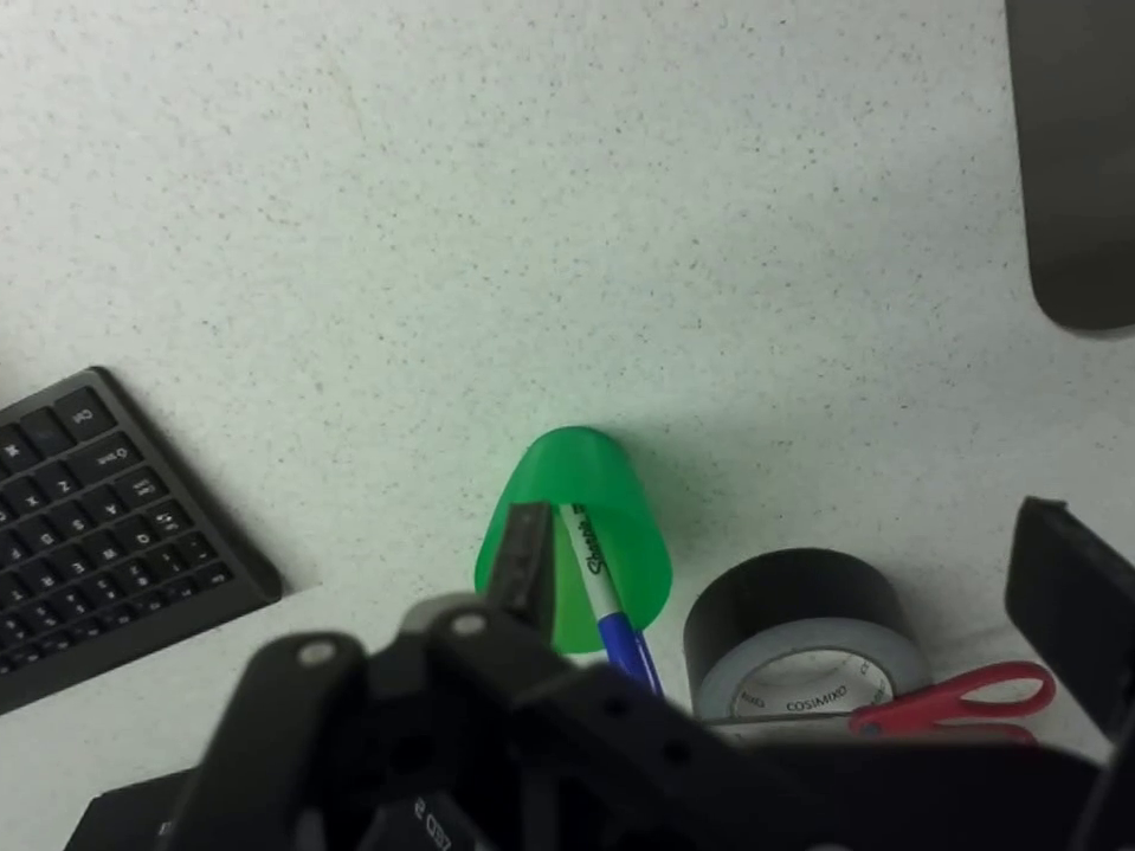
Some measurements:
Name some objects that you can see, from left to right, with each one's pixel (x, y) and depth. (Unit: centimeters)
- green plastic cup: [585, 466], 36.5 cm
- blue marker: [626, 648], 34.4 cm
- black tape roll: [806, 630], 39.6 cm
- red scissors: [926, 710], 41.5 cm

